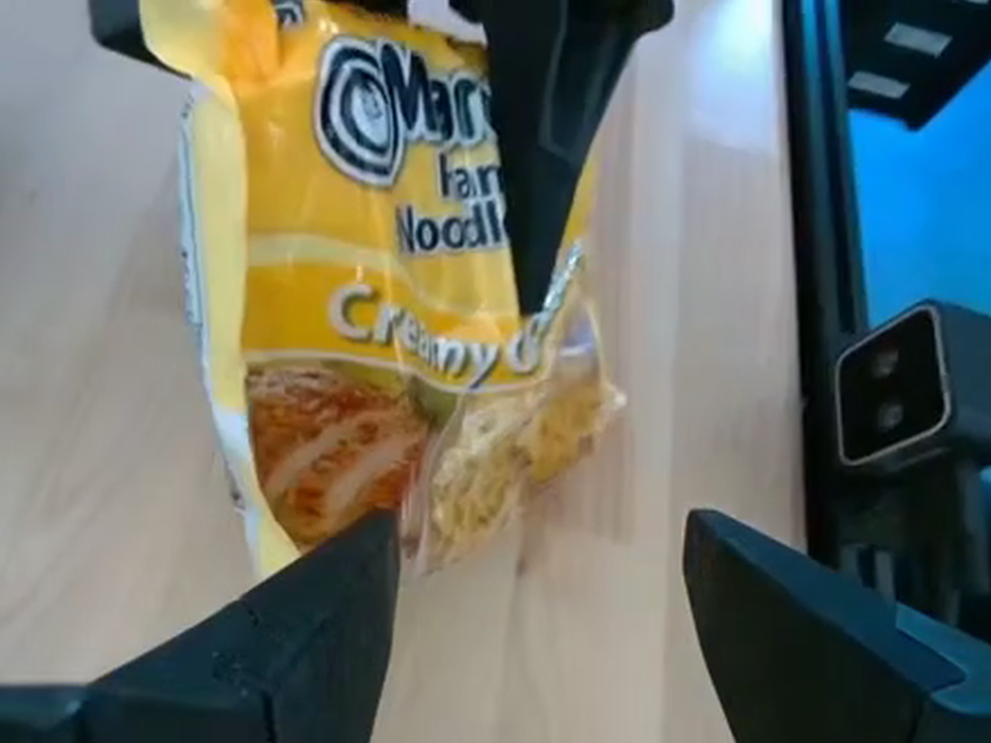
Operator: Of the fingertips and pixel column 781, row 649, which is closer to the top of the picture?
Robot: The fingertips
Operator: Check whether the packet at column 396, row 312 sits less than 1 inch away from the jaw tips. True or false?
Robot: False
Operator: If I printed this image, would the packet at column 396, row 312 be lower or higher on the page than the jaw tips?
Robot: Higher
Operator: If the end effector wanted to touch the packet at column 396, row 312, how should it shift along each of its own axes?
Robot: Left: 2.4 cm, up: 2.7 cm, forward: 3.2 cm
